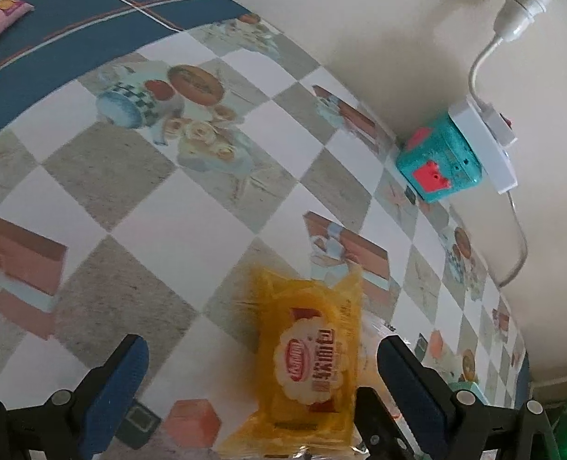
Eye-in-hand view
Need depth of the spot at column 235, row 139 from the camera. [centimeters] Roughly 20.3 cm
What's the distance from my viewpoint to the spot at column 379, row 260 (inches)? Roughly 9.4 in
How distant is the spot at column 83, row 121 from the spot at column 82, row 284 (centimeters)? Roughly 10.8 cm
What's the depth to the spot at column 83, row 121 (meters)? Roughly 0.144 m
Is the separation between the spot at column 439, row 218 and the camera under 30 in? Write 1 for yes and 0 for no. 1
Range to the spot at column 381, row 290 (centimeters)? Roughly 22.8 cm
